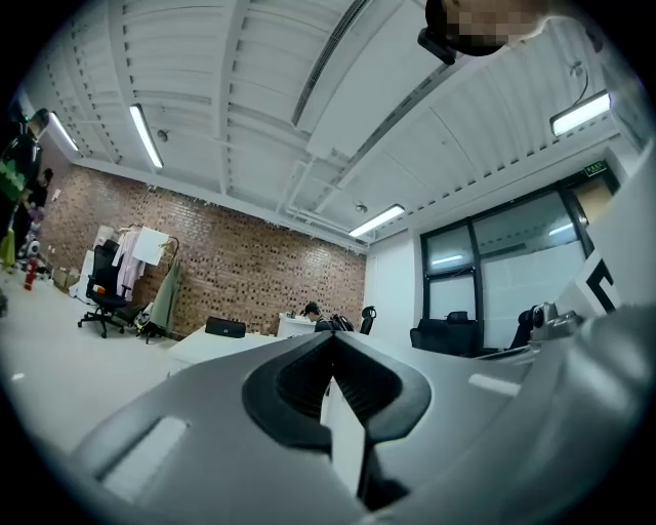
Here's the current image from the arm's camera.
What is the distance between the camera and the surface at column 220, row 162?
1.78 meters

Please report the distance between the lens and the surface at column 331, row 307.
3.07 meters

Estimate the distance from the camera to the surface at column 336, row 313.
3.10 meters

Is the surface at column 242, row 320 more than 0.9 meters from where the picture was taken?
Yes

How far is the surface at column 245, row 307 from me, looking through this camera?
2.32 meters

whats closer to the camera the surface at column 329, row 275 or the surface at column 237, row 308
The surface at column 237, row 308

